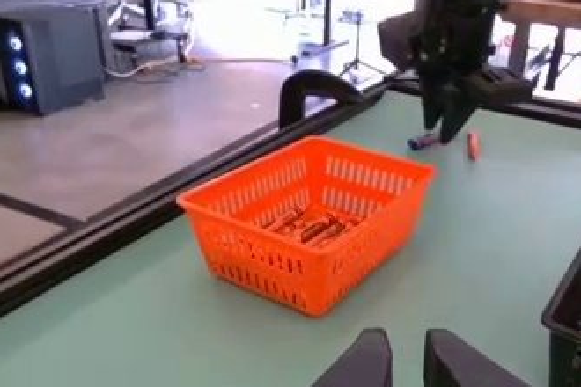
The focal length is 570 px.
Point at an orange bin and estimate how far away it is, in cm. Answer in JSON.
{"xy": [323, 176], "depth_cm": 47.3}
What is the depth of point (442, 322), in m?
0.361
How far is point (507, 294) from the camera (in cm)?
39.2
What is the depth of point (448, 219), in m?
0.483
